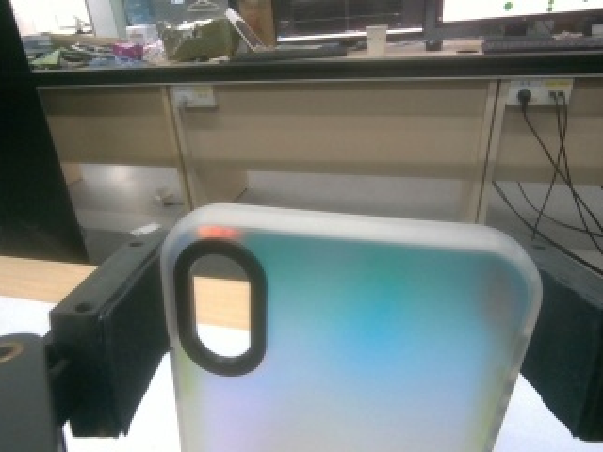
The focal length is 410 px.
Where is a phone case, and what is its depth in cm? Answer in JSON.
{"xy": [355, 339], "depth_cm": 8.0}
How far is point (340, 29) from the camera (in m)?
1.665
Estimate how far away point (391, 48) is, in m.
1.478
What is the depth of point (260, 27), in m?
1.717
